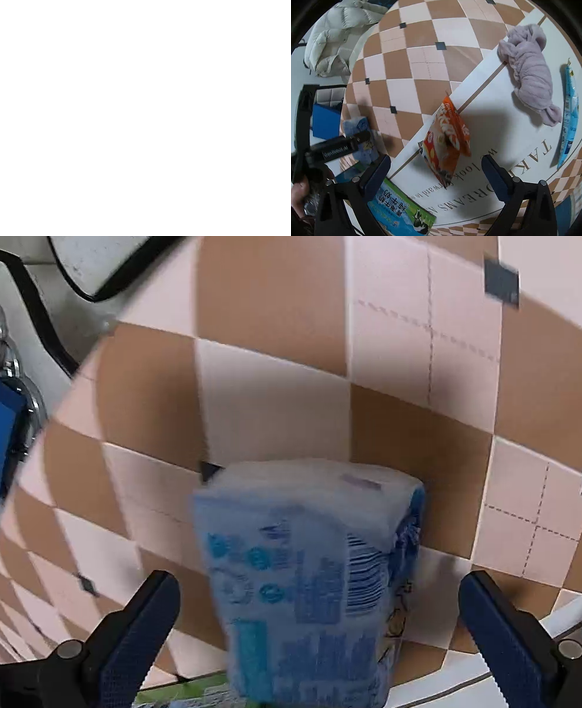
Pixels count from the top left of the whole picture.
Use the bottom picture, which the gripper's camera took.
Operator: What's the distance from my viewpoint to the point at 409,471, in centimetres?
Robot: About 11.2 cm.
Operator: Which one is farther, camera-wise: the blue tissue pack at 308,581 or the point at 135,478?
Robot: The point at 135,478 is further away.
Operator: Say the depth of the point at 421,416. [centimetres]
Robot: That's 10.5 cm.
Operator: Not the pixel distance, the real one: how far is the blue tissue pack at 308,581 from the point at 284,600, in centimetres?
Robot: I'd say 1.1 cm.
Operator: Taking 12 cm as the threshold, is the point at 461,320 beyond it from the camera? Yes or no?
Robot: no
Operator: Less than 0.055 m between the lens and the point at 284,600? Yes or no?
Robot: no
